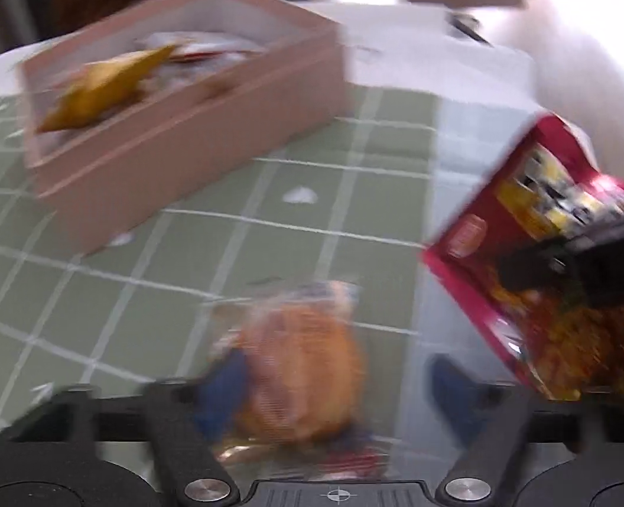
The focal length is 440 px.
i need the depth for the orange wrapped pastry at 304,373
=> 13.2 centimeters
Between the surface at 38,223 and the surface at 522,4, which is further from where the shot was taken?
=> The surface at 522,4
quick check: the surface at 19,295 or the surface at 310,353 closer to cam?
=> The surface at 310,353
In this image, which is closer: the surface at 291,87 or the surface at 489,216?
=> The surface at 489,216
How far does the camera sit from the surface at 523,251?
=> 14.2 centimeters
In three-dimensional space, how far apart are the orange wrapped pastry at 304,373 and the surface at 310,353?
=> 0.7 centimeters
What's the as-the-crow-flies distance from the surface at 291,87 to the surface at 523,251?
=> 17.1 centimeters
